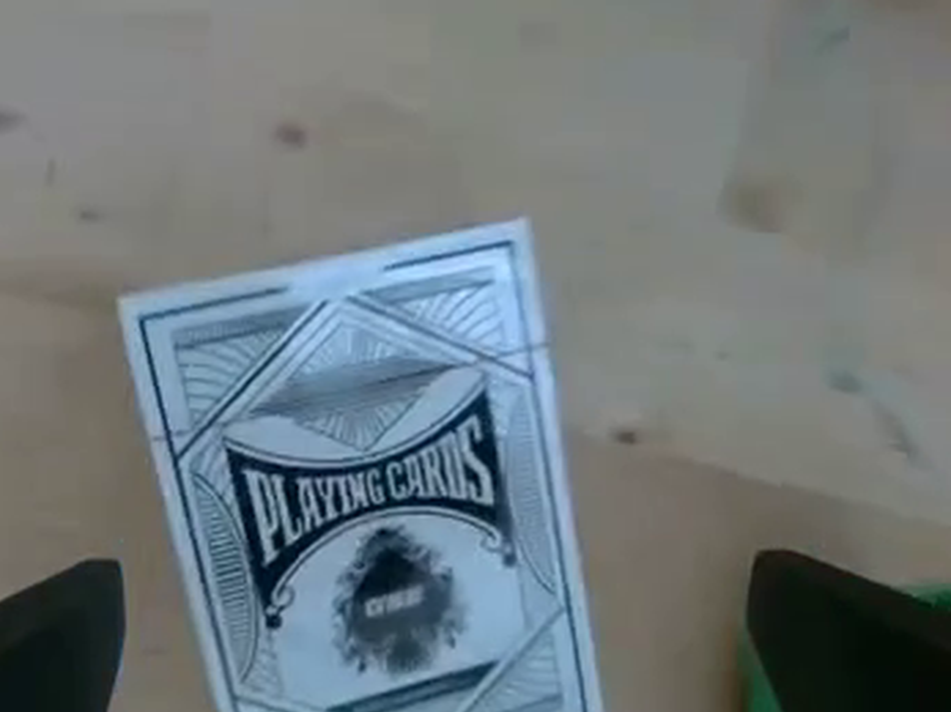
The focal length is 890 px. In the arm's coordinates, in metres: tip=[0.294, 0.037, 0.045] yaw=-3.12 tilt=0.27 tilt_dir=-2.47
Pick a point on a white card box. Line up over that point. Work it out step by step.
White card box: at (382, 516)
Where the gripper would land: (365, 507)
Error right in the picture ~ 0.002 m
Error up in the picture ~ -0.001 m
Picture right, in the arm's axes = (cos(yaw), sin(yaw)) = (cos(-3.12), sin(-3.12)) = (-1.000, -0.022)
Picture up, in the arm's axes = (-sin(yaw), cos(yaw)) = (0.022, -1.000)
Move = error right * picture right + error up * picture up = 0.002 * (-1.000, -0.022) + (-0.001) * (0.022, -1.000) = (-0.002, 0.001) m
Target = tip + move = (0.294, 0.037) + (-0.002, 0.001) = (0.292, 0.038) m
Length of the move = sqrt((-0.002)**2 + 0.001**2) = 0.002 m
Lined up to begin with (within 0.02 m)? 0.002 < 0.02, so yes
